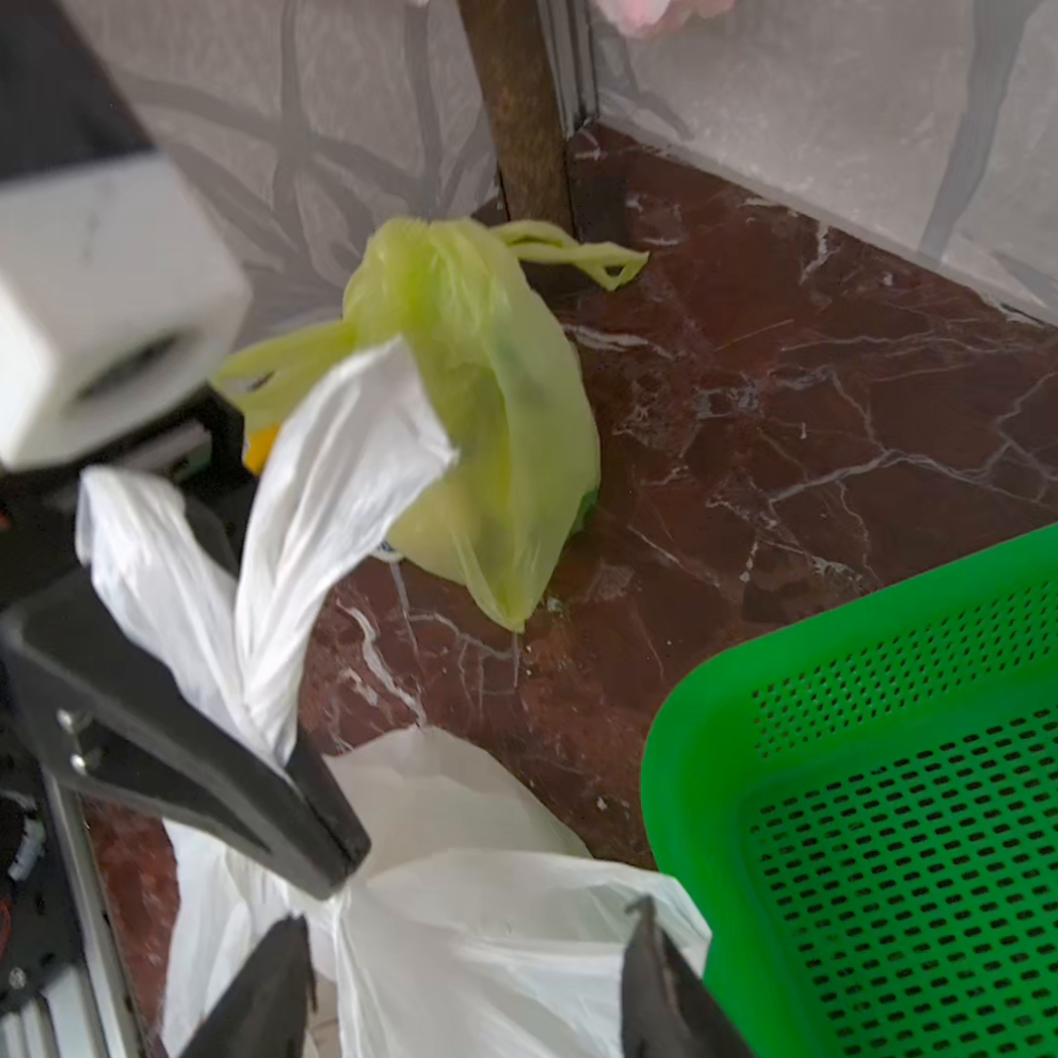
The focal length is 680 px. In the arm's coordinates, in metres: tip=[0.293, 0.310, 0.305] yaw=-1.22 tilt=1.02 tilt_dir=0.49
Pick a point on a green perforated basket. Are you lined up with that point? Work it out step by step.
Green perforated basket: at (1049, 819)
Spot straight below the gripper: (594, 987)
Offset right in the image ≈ 0.220 m
Offset up in the image ≈ 0.065 m
Image right, in the arm's axes = (cos(yaw), sin(yaw)) = (cos(-1.22), sin(-1.22)) = (0.344, -0.939)
Image up, in the arm's axes = (-sin(yaw), cos(yaw)) = (0.939, 0.344)
Move = offset right * image right + offset up * image up = 0.220 * (0.344, -0.939) + 0.065 * (0.939, 0.344) = (0.137, -0.184) m
Target = tip + move = (0.293, 0.310) + (0.137, -0.184) = (0.430, 0.126) m
Length of the move = sqrt(0.137^2 + (-0.184)^2) = 0.229 m
Lined up (within 0.02 m)? 0.229 >= 0.02, so no
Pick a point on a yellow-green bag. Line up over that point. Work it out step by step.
Yellow-green bag: at (436, 285)
Spot straight below the gripper: (594, 987)
Offset right in the image ≈ -0.048 m
Offset up in the image ≈ 0.311 m
Image right, in the arm's axes = (cos(yaw), sin(yaw)) = (cos(-1.22), sin(-1.22)) = (0.344, -0.939)
Image up, in the arm's axes = (-sin(yaw), cos(yaw)) = (0.939, 0.344)
Move = offset right * image right + offset up * image up = -0.048 * (0.344, -0.939) + 0.311 * (0.939, 0.344) = (0.276, 0.152) m
Target = tip + move = (0.293, 0.310) + (0.276, 0.152) = (0.569, 0.462) m
Length of the move = sqrt(0.276^2 + 0.152^2) = 0.315 m
Lined up before the move (within 0.02 m)? 0.315 >= 0.02, so no
